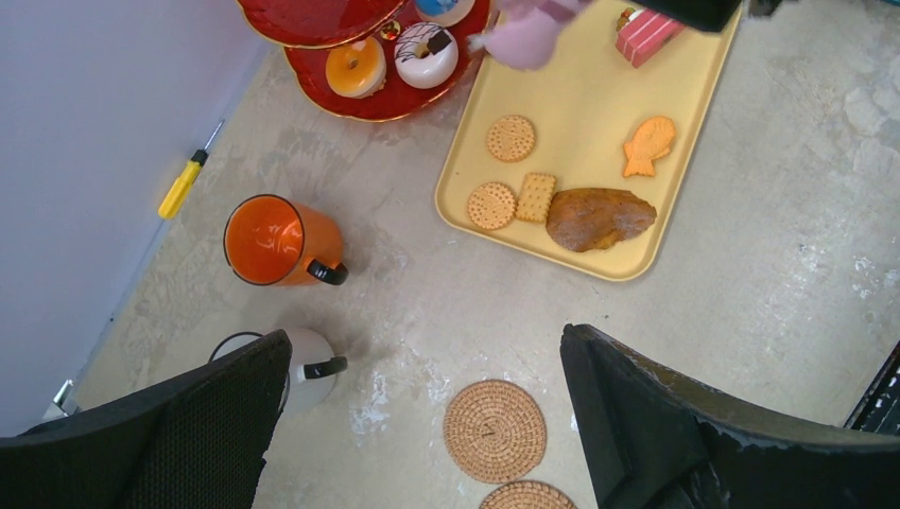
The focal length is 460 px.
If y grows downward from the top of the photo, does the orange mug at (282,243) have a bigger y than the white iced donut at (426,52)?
Yes
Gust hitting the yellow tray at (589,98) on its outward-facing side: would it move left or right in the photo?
Left
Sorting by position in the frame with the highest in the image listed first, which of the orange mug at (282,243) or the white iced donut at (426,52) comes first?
The white iced donut
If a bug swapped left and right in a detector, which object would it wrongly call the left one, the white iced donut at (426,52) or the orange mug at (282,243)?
The white iced donut
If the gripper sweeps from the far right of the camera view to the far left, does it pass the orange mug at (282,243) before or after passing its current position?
After
